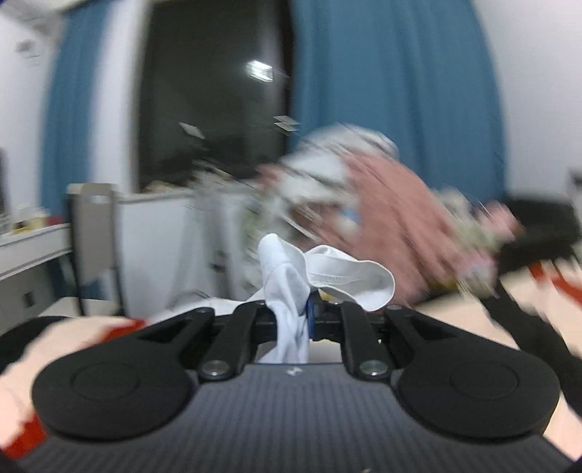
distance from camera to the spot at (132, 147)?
Estimated at 1381 millimetres.
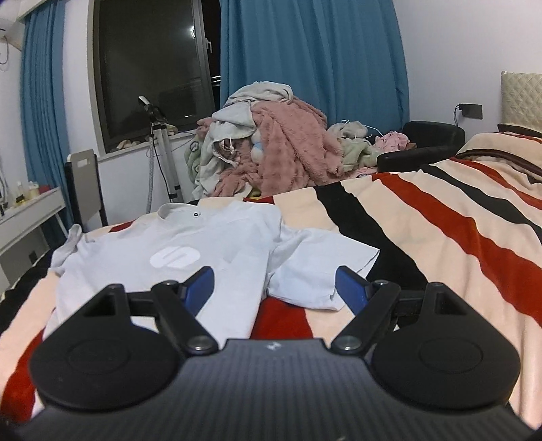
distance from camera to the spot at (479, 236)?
Estimated at 384 millimetres.
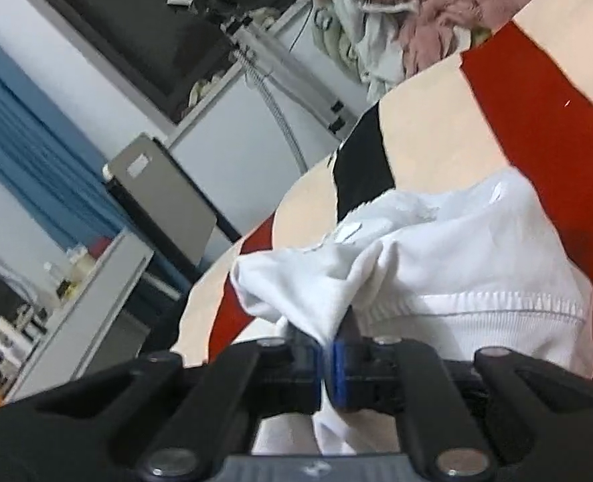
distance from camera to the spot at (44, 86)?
Estimated at 1866 millimetres.
